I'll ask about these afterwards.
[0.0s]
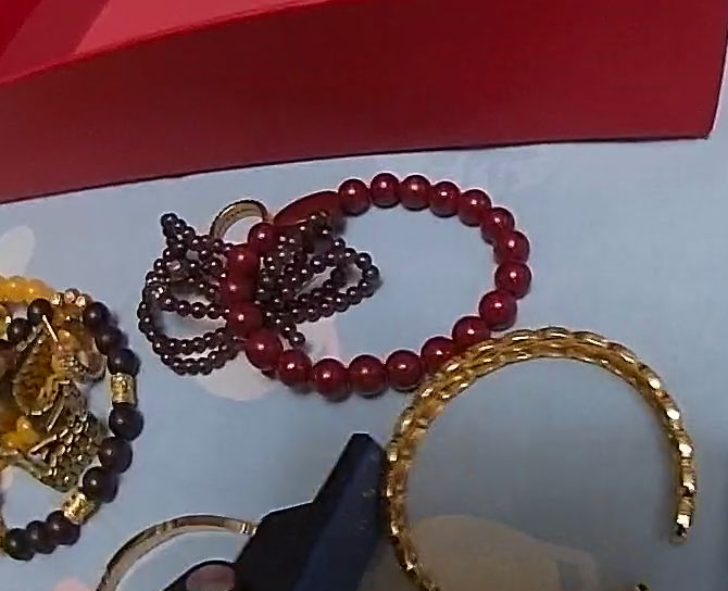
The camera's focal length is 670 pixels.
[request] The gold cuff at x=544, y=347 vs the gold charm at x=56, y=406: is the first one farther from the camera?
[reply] No.
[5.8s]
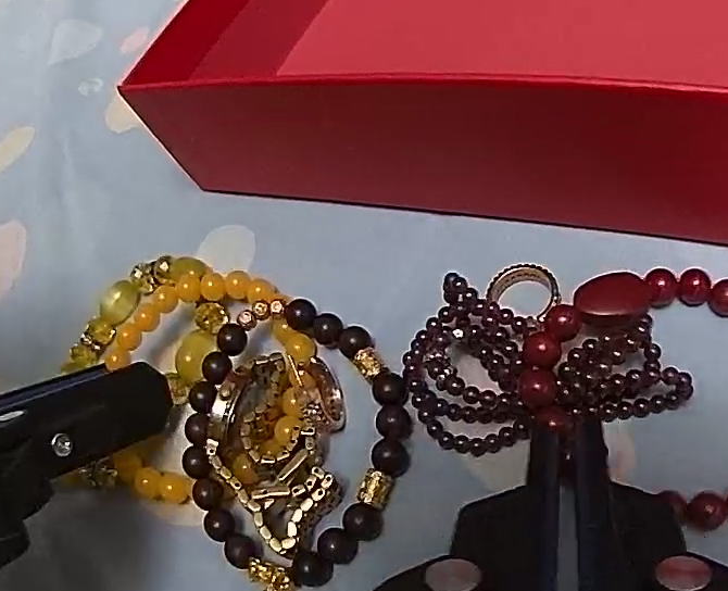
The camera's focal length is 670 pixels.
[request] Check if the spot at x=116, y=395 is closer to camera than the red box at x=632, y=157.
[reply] No.
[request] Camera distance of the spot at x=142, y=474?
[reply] 0.169 m.
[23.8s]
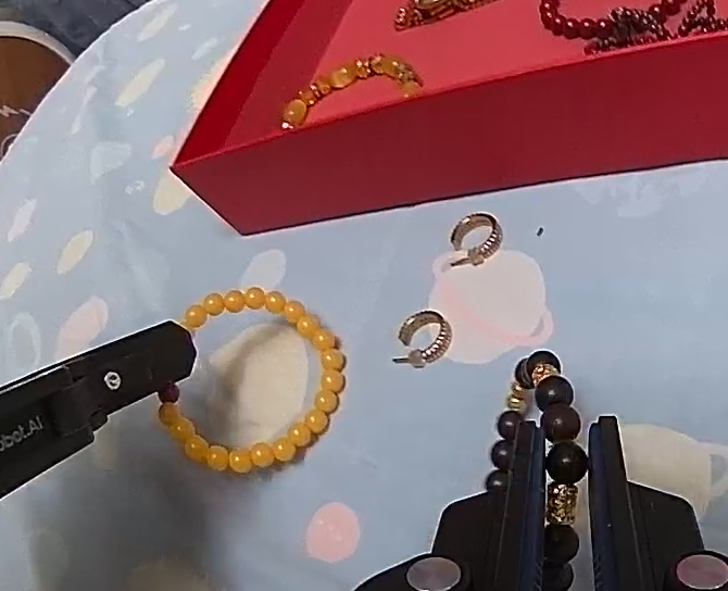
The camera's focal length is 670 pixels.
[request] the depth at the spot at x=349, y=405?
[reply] 0.218 m.
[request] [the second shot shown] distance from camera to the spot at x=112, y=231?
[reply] 0.234 m.
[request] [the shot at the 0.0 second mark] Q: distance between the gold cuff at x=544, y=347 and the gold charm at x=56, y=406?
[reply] 0.117 m.
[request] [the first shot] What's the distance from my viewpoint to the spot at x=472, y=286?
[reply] 0.145 m.
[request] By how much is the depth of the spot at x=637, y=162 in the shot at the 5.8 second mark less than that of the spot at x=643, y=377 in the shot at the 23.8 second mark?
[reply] 0.040 m.
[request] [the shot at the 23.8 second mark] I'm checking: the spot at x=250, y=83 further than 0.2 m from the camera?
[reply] Yes.
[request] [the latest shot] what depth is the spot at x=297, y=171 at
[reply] 0.250 m.
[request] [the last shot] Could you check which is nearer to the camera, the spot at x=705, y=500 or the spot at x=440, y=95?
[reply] The spot at x=705, y=500.
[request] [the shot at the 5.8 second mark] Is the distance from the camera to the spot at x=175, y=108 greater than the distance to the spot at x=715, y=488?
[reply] Yes.
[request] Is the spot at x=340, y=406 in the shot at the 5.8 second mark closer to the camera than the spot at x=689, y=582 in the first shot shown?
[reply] No.
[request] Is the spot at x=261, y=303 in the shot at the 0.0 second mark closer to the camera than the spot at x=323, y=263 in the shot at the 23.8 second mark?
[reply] Yes.
